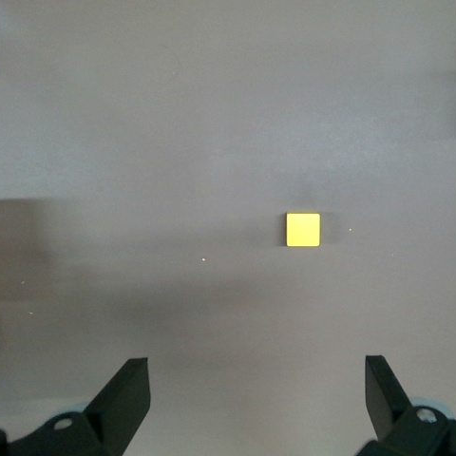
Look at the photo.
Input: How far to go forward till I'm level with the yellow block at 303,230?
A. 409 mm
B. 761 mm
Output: A
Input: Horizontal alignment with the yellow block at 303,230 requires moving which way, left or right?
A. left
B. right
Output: B
